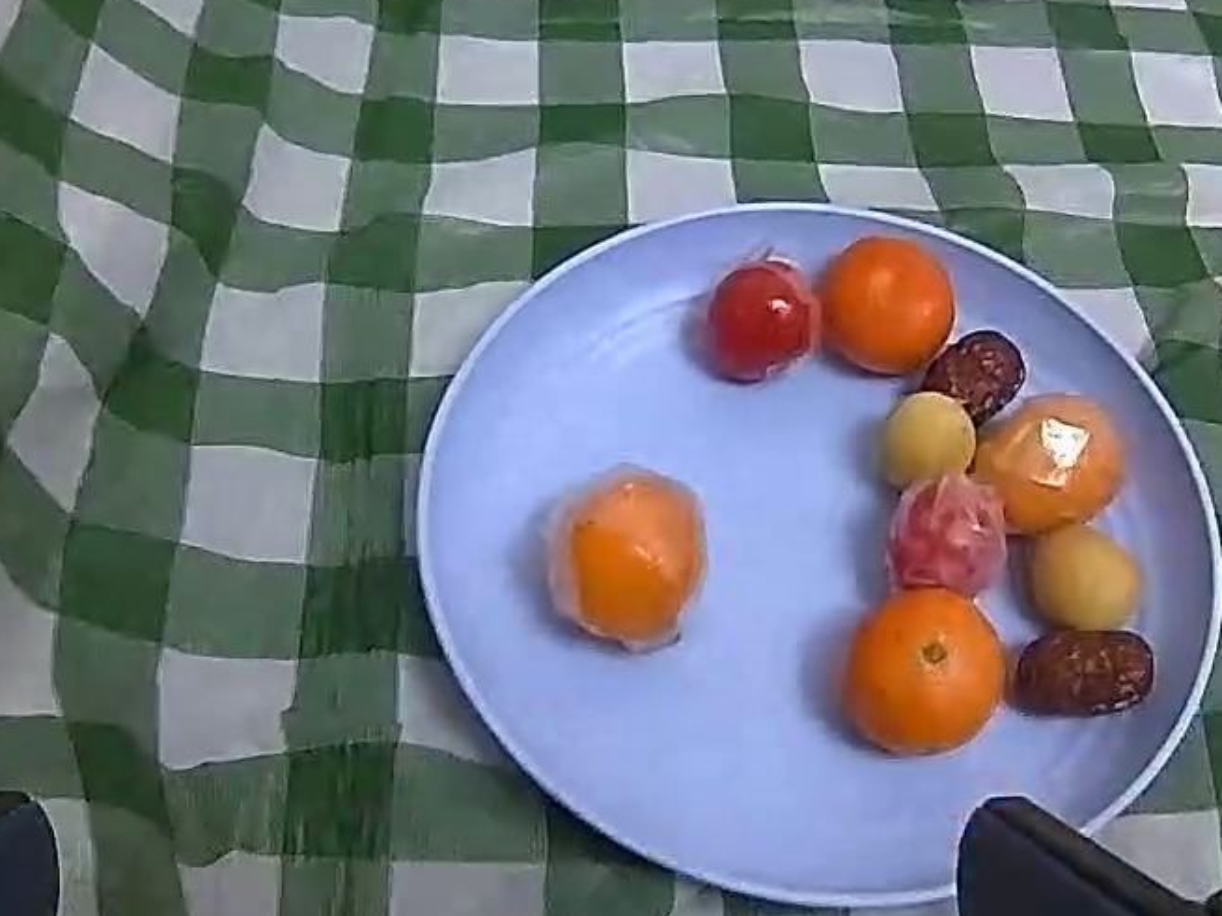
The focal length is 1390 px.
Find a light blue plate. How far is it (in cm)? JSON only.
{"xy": [708, 754], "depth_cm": 31.1}
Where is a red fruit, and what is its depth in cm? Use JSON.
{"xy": [946, 527], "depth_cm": 31.3}
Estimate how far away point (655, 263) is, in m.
0.38
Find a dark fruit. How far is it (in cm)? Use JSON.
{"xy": [1071, 670], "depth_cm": 30.1}
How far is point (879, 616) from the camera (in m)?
0.30
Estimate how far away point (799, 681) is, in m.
0.32
